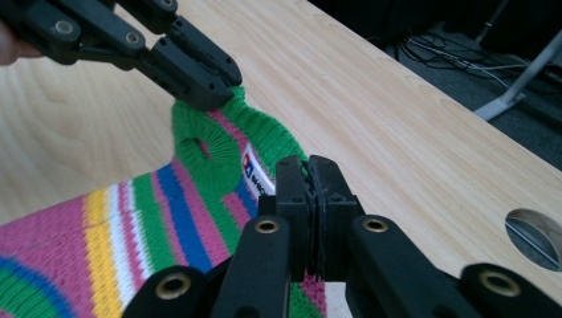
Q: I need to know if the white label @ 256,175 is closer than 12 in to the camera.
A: Yes.
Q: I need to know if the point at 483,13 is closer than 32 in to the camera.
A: No.
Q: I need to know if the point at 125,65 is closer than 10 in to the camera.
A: Yes.
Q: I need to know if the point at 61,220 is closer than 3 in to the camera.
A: No.
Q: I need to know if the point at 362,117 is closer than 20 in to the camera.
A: Yes.
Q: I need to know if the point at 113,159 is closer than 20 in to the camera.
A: Yes.
